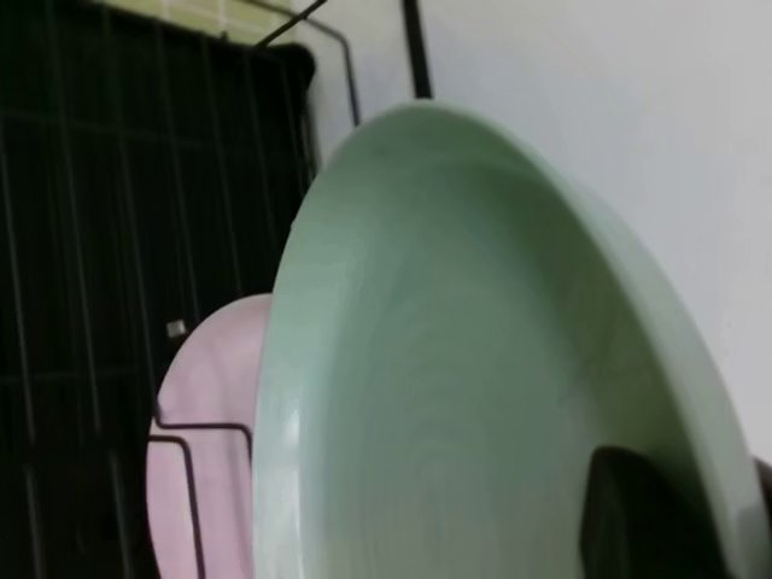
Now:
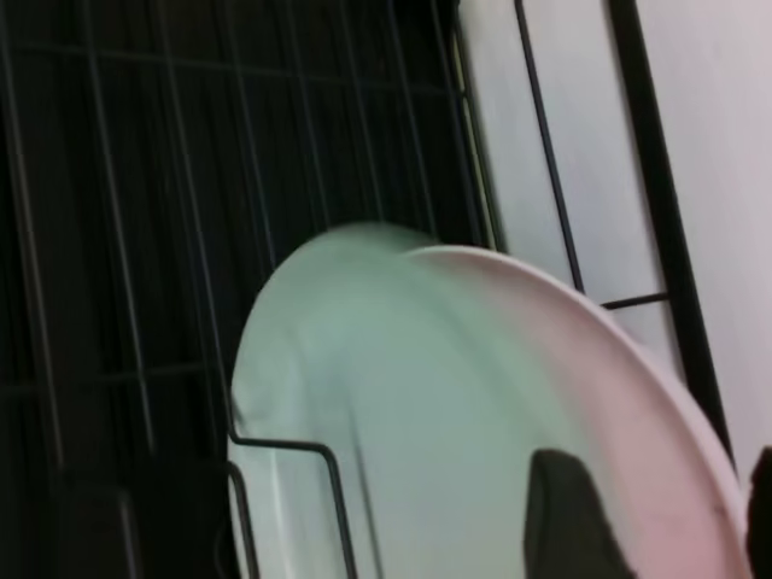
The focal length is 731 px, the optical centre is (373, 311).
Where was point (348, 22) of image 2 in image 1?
[215, 122]
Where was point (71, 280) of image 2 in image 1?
out of view
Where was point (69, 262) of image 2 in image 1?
out of view
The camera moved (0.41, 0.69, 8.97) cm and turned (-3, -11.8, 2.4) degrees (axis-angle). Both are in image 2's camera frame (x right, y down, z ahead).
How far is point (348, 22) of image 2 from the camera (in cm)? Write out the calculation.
In image 1: (215, 122)
Lens distortion: small
With the camera's turn undone = (215, 122) rotated by (3, 11.8, -2.4) degrees = (358, 89)
Disparity in y = 89 - 22 = 67 px
Pixels from centre = 89 - 311 = -222 px
Depth = (focal length × move down - pixels from centre × move ahead) / disparity = (731 × 0.69 - (-222) × 8.97) / 67 = (504.39 - (-1991.34)) / 67 = 2495.73 / 67 = 37.2 cm
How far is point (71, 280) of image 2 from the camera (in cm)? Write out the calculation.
In image 1: out of view, so can't triangulate
Estimated depth ≈ 28.8 cm
